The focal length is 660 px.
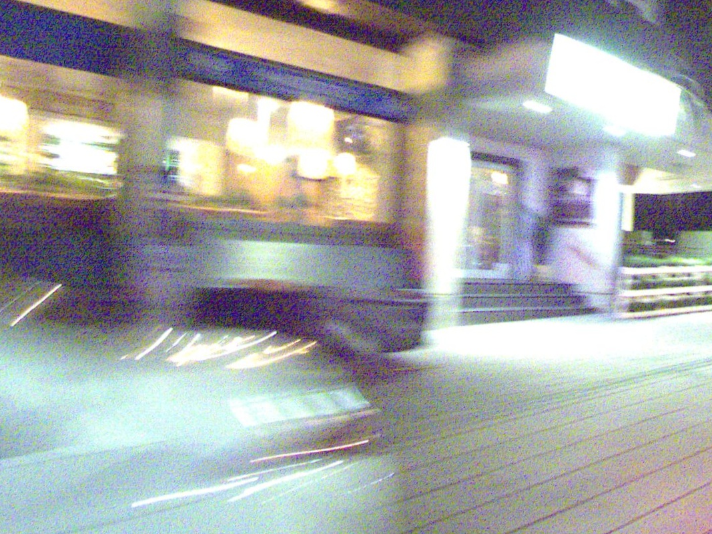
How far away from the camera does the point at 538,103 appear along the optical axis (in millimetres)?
8687

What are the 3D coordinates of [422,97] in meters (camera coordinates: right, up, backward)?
(0.94, 2.26, -9.04)

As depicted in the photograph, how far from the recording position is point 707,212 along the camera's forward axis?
106ft

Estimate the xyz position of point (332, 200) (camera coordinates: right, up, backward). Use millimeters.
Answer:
(-592, 1760, -18148)

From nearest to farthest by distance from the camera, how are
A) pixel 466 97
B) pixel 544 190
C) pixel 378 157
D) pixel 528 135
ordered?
1. pixel 466 97
2. pixel 378 157
3. pixel 528 135
4. pixel 544 190

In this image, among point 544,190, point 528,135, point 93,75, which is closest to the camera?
point 93,75

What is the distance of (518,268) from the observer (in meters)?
11.6

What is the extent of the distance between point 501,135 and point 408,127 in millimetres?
2613

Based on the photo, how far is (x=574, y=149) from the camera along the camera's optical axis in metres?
11.4

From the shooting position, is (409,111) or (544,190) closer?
(409,111)

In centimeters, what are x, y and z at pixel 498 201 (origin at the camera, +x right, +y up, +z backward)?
(285, 125, -1290)

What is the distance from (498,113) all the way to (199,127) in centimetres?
845

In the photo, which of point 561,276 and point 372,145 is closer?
point 372,145

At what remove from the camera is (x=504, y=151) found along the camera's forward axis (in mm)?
11314

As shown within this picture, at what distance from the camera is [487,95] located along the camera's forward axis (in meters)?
8.48

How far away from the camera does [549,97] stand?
8207 mm

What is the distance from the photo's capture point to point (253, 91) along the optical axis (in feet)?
27.8

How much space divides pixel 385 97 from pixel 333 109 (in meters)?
0.75

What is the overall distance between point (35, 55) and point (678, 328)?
8.78 meters

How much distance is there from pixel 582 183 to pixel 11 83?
439 inches

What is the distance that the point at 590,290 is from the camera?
1105 centimetres

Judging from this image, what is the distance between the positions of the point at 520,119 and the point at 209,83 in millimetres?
4574
